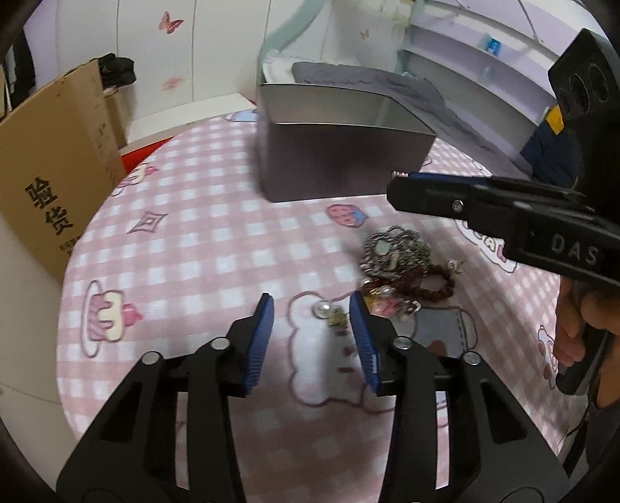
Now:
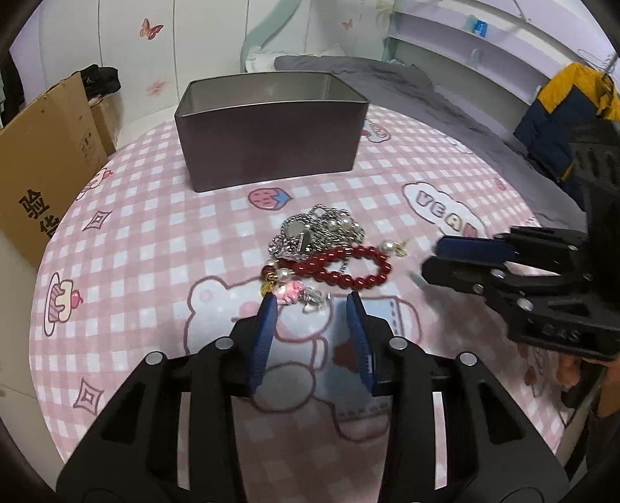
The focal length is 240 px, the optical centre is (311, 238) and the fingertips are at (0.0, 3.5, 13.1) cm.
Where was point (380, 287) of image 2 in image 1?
[449, 299]
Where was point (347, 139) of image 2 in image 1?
[414, 166]
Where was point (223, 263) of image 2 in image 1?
[317, 279]
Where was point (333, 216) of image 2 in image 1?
[411, 237]
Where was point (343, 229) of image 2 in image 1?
[419, 249]
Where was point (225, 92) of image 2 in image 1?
[293, 102]
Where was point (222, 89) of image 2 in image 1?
[291, 98]
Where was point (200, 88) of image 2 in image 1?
[270, 94]
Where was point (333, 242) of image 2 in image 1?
[413, 261]
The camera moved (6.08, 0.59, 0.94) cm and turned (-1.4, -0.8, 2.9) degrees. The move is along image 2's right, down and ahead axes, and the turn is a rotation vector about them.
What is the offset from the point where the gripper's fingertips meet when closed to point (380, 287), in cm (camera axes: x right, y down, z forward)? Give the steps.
Same point in image 1: (449, 299)
Lens distortion: too large to triangulate
Depth by eye ≈ 14.0 cm
Right of the camera ≈ 4.2 cm
Down from the camera ≈ 3.0 cm
Offset = (right, down, depth) − fingertips = (4.2, 3.0, 14.0) − (0.0, 3.5, 13.1) = (4.2, -0.5, 0.9) cm
Between the fingers? maybe
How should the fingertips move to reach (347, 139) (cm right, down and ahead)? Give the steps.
Same point in image 1: (414, 166)
Lens distortion: too large to triangulate
Depth by eye ≈ 17.9 cm
Right of the camera ≈ 2.8 cm
Down from the camera ≈ -7.9 cm
Offset = (right, down, depth) − fingertips = (2.8, -7.9, 17.9) − (0.0, 3.5, 13.1) = (2.8, -11.4, 4.8) cm
Between the fingers? no
